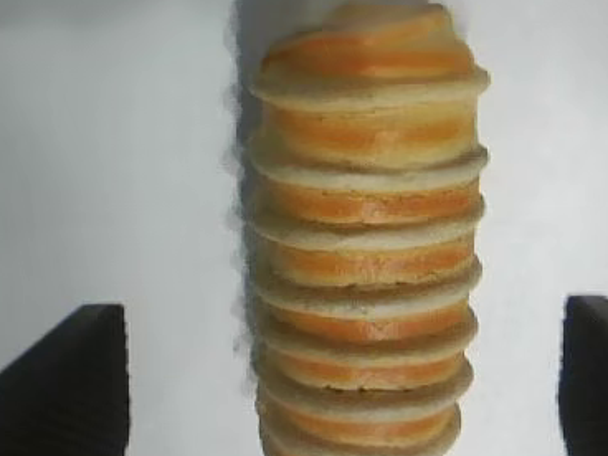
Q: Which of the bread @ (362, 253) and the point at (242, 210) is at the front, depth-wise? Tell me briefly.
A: Should be the bread @ (362, 253).
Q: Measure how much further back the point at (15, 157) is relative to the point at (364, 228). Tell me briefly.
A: Roughly 3.8 cm farther from the camera.
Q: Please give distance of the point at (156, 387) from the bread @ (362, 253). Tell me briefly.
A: Roughly 9.1 cm in a straight line.
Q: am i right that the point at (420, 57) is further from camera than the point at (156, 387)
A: no
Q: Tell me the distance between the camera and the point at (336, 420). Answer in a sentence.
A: It's about 20.4 cm away.
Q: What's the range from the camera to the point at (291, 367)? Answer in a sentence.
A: The camera is 20.9 cm from the point at (291, 367).
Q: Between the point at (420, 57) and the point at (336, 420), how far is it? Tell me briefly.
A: Approximately 8.7 cm.
